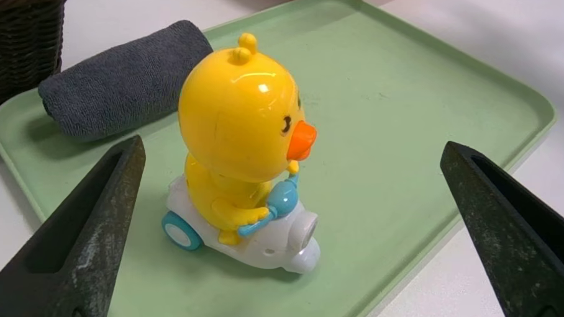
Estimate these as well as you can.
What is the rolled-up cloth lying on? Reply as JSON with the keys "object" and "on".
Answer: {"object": "rolled-up cloth", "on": "green tray"}
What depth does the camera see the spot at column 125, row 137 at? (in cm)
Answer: About 27.7 centimetres.
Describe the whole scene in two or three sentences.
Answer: A yellow toy duck with an orange beak rides a white vehicle with blue wheels on a pale green tray. A rolled dark grey cloth lies behind it, and part of a dark woven basket shows at the top left. Two dark gripper fingers reach in from the left and right edges.
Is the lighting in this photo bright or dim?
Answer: Bright
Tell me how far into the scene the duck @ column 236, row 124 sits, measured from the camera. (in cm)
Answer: About 15.1 centimetres.
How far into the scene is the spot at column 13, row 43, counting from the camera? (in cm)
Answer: About 24.1 centimetres.
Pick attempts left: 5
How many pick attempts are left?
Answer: 5 attempts
